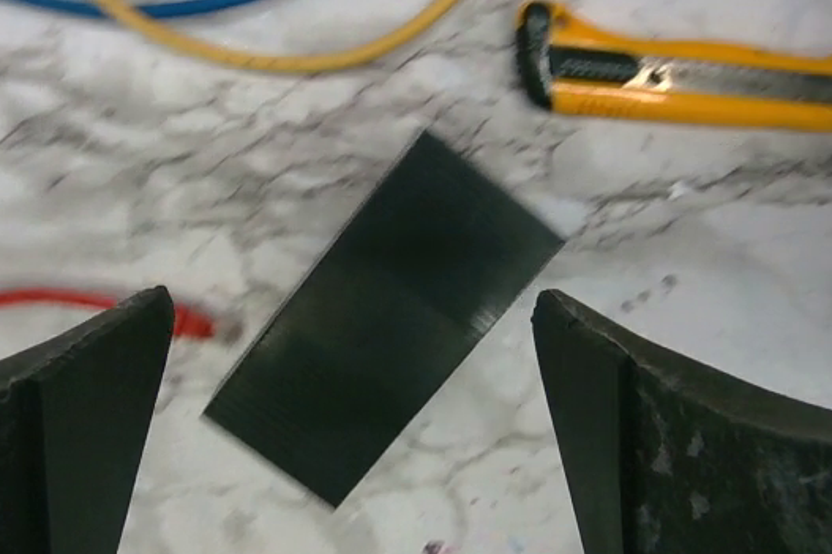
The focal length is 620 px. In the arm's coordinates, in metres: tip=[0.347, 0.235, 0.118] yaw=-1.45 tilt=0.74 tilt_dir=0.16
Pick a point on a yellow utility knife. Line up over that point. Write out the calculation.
Yellow utility knife: pixel (581, 70)
Spot straight below the gripper: (366, 253)
Offset right in the picture ≈ 0.078 m
Offset up in the picture ≈ 0.064 m
Picture right, in the arm's axes = (cos(yaw), sin(yaw)) = (cos(-1.45), sin(-1.45)) = (0.121, -0.993)
Picture up, in the arm's axes = (-sin(yaw), cos(yaw)) = (0.993, 0.121)
Move = offset right × picture right + offset up × picture up = 0.078 × (0.121, -0.993) + 0.064 × (0.993, 0.121) = (0.073, -0.070) m
Target = tip + move = (0.347, 0.235) + (0.073, -0.070) = (0.420, 0.165) m
Distance to move = √(0.073² + (-0.070)²) = 0.101 m
Lined up already (within 0.02 m)? 0.101 ≥ 0.02, so no
